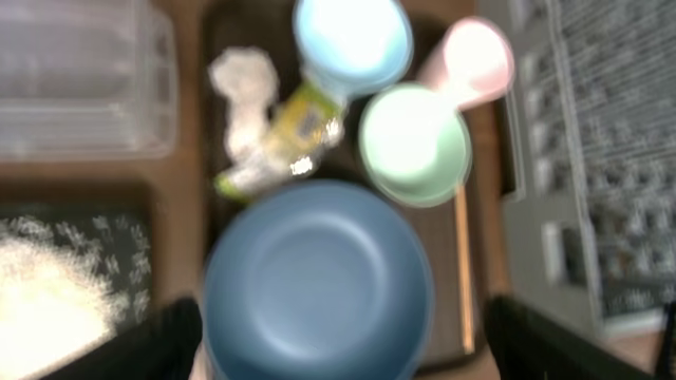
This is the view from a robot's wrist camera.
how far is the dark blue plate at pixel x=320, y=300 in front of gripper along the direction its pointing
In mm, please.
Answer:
around 185 millimeters
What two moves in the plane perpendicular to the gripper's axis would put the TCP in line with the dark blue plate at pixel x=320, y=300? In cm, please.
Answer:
left 1.9 centimeters, down 17.3 centimeters
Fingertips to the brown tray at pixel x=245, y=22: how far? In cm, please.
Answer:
around 34.6 centimeters
